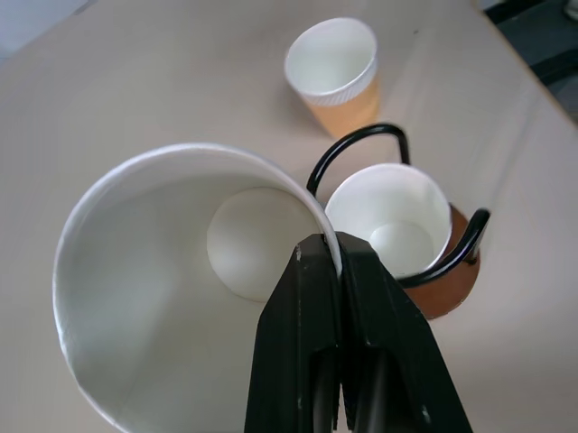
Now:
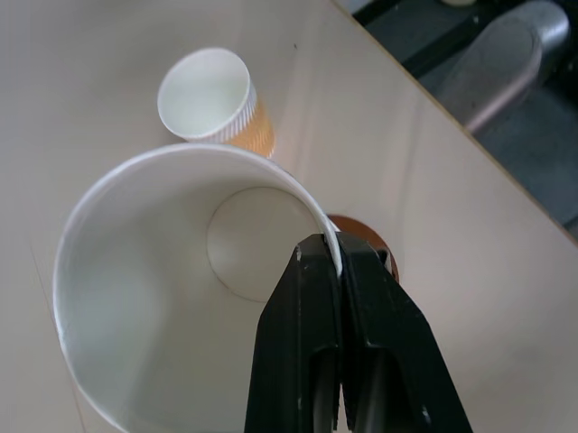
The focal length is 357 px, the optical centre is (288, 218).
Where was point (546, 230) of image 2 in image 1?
out of view
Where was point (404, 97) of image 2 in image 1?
[519, 92]
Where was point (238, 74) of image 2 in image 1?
[365, 43]
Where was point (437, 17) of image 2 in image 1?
[560, 32]
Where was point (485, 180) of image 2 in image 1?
out of view
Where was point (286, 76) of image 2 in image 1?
[402, 58]
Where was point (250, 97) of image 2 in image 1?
[372, 66]
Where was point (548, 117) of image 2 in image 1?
out of view
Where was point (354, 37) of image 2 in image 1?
[478, 28]
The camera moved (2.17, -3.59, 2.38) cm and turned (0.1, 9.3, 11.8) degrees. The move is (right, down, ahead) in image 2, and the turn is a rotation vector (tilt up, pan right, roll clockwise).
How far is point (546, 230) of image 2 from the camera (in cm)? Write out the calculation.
Match in image 1: out of view, so can't triangulate
Depth by eye ≈ 24.5 cm
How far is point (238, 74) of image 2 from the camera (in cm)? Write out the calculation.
Match in image 1: (365, 43)
Lens distortion: small
Corrected for the turn = (365, 43) rotated by (-0.1, -9.3, -11.8) degrees = (270, 40)
Disparity in y = 40 − 74 = -34 px
Pixels from centre = 40 − 218 = -178 px
Depth = (focal length × move down − pixels from centre × move ahead) / disparity = (357 × (-3.59) − (-178) × 2.38) / (-34) = (-1281.63 − (-423.64)) / (-34) = -857.99 / (-34) = 25.2 cm
